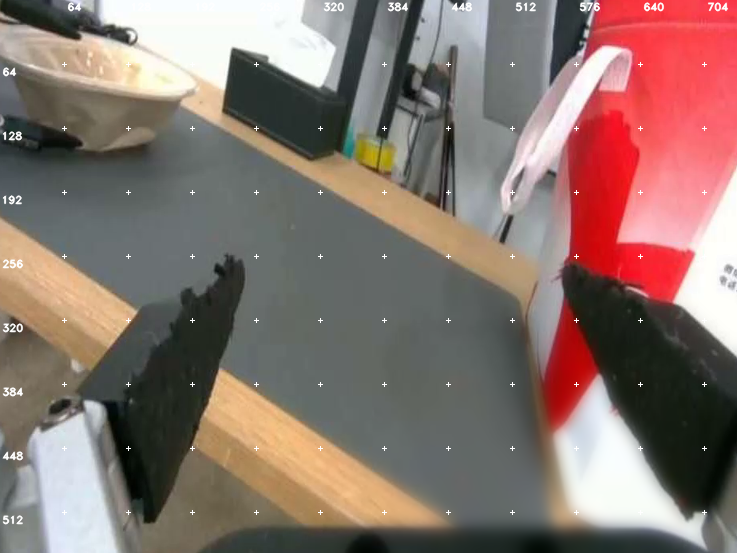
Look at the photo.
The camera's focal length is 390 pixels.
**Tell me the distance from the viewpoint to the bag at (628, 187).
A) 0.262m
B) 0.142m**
A

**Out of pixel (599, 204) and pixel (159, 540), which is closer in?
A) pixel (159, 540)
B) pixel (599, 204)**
B

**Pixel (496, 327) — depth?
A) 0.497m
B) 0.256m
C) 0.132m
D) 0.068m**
A

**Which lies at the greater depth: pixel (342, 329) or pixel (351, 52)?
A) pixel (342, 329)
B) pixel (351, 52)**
B

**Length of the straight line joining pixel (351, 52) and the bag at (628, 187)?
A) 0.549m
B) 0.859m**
B

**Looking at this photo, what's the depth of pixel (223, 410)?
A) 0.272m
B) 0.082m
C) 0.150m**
A

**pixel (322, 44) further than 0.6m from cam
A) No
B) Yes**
B

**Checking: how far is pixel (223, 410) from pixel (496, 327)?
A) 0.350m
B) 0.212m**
A

